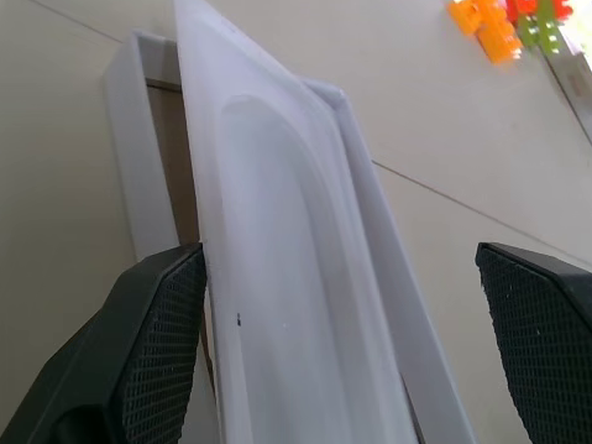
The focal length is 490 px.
[request] Which is further off, the white box at (129, 128) or the thin white insert at (300, 290)?
[reply] thin white insert
[request] Which is further off, the spot at (560, 76) or the spot at (143, 324)?
[reply] spot at (560, 76)
[request] Which is further off, the spot at (87, 45) or the spot at (533, 271)?
[reply] spot at (87, 45)
[request] Which is further off, the spot at (94, 189) or the spot at (326, 285)?
[reply] spot at (326, 285)
[request] From this vantage point, how far off is the spot at (445, 391)? I need it in cm. Roughly is fine.
[reply] 16
[request] How far would I have to move to get from the spot at (326, 285) to the spot at (87, 45) in a straight line? I need it in cm. Roughly is fine.
[reply] 10
[request] Can you measure the thin white insert at (300, 290) to the white box at (129, 128)? I need it in cm. Roughly is fine.
[reply] 7
